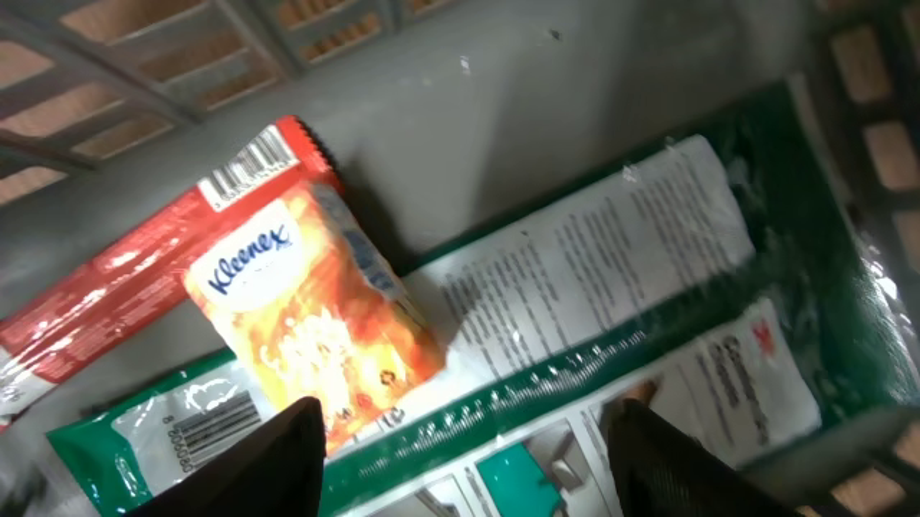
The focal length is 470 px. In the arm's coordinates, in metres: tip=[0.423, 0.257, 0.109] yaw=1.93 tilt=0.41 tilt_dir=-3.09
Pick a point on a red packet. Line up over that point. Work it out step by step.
Red packet: at (130, 273)
Spot straight below the gripper: (434, 338)
Error right in the picture: about -0.105 m
Error up in the picture: about 0.023 m
Picture right, in the arm's axes = (cos(yaw), sin(yaw)) = (cos(1.93), sin(1.93)) = (-0.352, 0.936)
Picture up, in the arm's axes = (-sin(yaw), cos(yaw)) = (-0.936, -0.352)
Move = error right * picture right + error up * picture up = -0.105 * (-0.352, 0.936) + 0.023 * (-0.936, -0.352) = (0.015, -0.106) m
Goal = tip + move = (0.423, 0.257) + (0.015, -0.106) = (0.438, 0.151) m
Distance to move = sqrt(0.015^2 + (-0.106)^2) = 0.107 m
Lined up before moving (within 0.02 m)? 0.107 >= 0.02, so no
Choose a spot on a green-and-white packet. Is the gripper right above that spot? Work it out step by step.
Green-and-white packet: at (631, 300)
Spot straight below the gripper: (434, 338)
Error right in the picture: about 0.073 m
Error up in the picture: about 0.013 m
Picture right, in the arm's axes = (cos(yaw), sin(yaw)) = (cos(1.93), sin(1.93)) = (-0.352, 0.936)
Picture up, in the arm's axes = (-sin(yaw), cos(yaw)) = (-0.936, -0.352)
Move = error right * picture right + error up * picture up = 0.073 * (-0.352, 0.936) + 0.013 * (-0.936, -0.352) = (-0.038, 0.064) m
Goal = tip + move = (0.423, 0.257) + (-0.038, 0.064) = (0.385, 0.321) m
Distance to move = sqrt((-0.038)^2 + 0.064^2) = 0.074 m
Lined up (within 0.02 m)? 0.074 >= 0.02, so no
